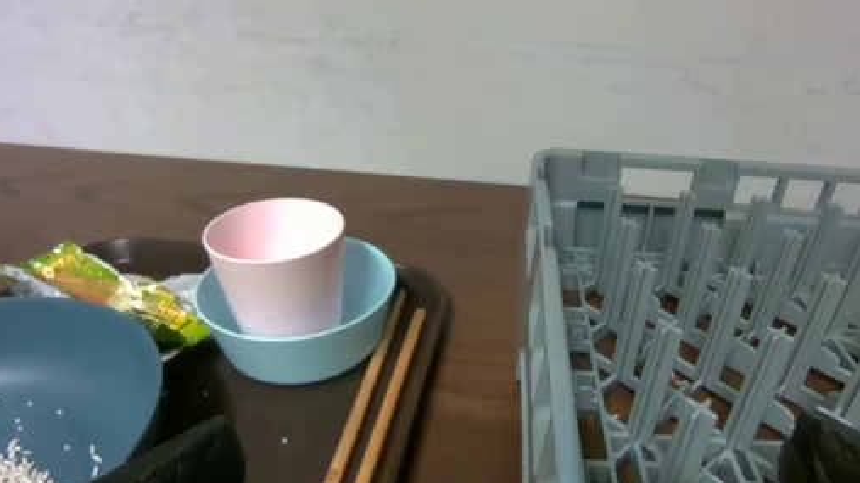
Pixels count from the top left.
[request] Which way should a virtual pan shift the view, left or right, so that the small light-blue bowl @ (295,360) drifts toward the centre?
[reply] left
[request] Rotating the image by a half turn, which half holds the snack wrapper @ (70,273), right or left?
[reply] right
